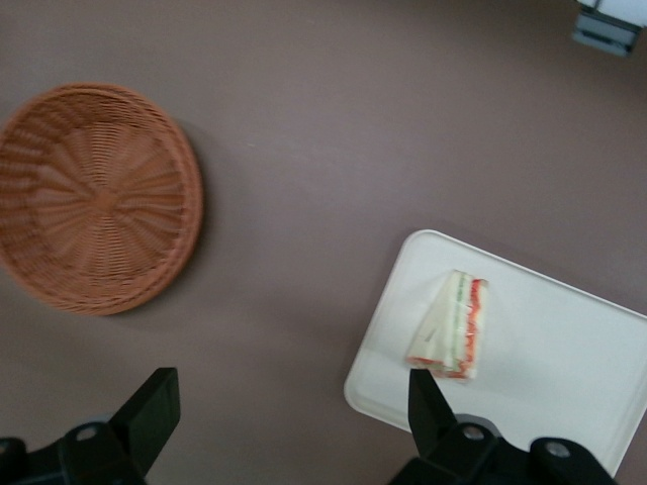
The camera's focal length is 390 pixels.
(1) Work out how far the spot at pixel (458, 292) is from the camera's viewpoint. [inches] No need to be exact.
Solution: 20
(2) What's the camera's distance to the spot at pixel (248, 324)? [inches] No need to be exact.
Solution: 21
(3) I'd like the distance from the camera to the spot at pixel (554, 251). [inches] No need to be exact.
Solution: 20
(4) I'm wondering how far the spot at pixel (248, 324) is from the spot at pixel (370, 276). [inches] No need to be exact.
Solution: 7
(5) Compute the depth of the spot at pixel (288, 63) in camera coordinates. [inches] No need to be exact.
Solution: 21
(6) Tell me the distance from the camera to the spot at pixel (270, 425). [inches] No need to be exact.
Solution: 22
